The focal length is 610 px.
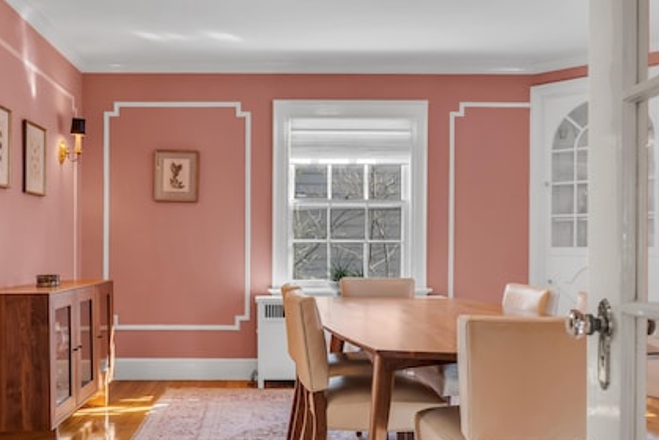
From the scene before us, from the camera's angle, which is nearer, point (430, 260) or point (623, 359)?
point (623, 359)

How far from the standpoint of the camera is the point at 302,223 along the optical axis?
511 centimetres

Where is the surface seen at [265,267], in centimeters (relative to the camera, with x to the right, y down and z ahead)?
(-54, 40, 494)

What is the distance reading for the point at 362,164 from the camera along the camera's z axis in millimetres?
5197

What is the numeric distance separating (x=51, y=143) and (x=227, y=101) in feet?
4.81

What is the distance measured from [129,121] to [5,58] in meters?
1.48

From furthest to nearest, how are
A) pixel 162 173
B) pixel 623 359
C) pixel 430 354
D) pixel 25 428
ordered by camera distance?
pixel 162 173
pixel 25 428
pixel 430 354
pixel 623 359

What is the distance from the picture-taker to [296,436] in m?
2.86

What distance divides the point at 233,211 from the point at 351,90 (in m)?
1.40

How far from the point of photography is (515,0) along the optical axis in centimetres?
392

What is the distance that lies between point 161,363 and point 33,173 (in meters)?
1.88

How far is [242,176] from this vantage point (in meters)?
4.95

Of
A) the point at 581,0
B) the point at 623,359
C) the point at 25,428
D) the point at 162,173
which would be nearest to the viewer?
the point at 623,359

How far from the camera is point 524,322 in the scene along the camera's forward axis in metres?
1.69

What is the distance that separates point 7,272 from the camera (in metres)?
3.35

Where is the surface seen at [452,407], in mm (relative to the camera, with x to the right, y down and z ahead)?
(421, 653, 2115)

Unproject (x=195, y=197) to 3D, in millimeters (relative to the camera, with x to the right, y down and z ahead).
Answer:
(-1094, -184, 4873)

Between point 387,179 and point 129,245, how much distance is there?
2217 millimetres

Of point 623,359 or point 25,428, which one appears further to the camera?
point 25,428

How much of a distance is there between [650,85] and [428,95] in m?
4.27

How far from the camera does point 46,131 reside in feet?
13.2

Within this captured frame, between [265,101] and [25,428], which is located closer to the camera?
[25,428]

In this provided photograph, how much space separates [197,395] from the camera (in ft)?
14.1
